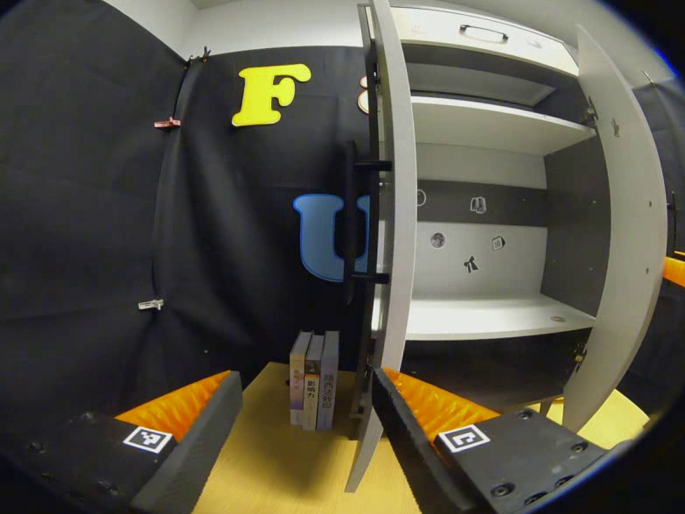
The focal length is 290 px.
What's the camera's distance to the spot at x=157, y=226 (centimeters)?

about 76.5 cm

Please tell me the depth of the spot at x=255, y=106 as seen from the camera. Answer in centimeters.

about 82.2 cm

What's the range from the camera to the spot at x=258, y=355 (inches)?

about 37.8 in

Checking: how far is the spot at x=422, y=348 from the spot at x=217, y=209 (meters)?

about 0.794 m

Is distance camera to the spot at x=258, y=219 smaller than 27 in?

no

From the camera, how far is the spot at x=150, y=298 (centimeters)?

about 75.0 cm

